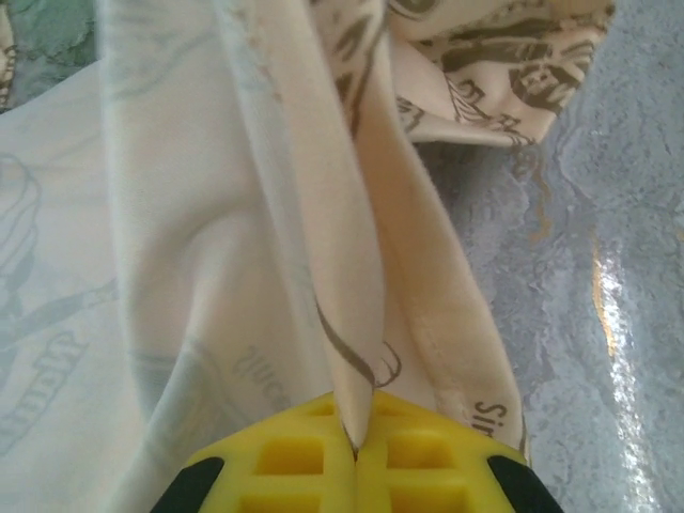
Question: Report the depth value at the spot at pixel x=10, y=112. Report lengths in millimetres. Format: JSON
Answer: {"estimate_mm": 222}

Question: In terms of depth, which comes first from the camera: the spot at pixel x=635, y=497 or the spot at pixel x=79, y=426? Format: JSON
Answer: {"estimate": "spot at pixel x=635, y=497"}

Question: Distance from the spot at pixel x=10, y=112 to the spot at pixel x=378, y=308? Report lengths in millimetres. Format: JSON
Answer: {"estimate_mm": 257}

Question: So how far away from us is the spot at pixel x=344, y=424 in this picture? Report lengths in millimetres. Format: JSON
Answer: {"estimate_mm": 70}

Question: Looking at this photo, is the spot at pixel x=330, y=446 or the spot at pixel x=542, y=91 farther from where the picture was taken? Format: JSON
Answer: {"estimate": "spot at pixel x=542, y=91"}

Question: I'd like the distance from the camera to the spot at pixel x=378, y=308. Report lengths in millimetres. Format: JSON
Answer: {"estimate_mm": 65}

